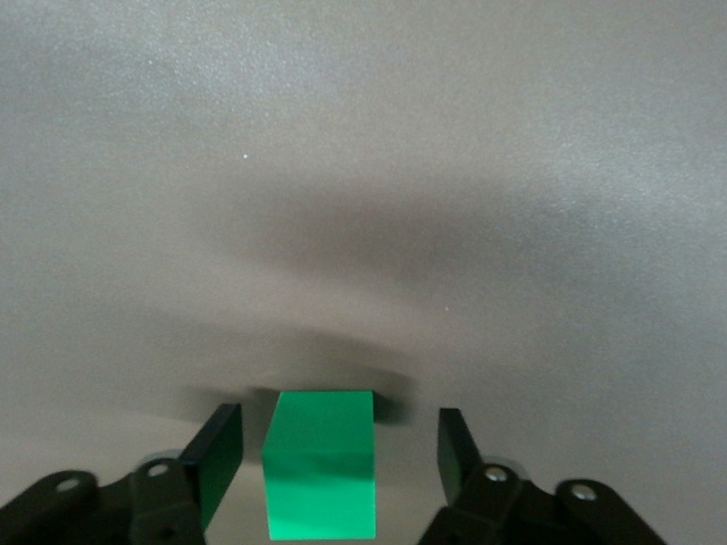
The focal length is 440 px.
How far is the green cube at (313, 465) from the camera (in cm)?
12.8
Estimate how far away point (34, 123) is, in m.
0.130
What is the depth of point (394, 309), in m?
0.145
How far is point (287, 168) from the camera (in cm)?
13.5
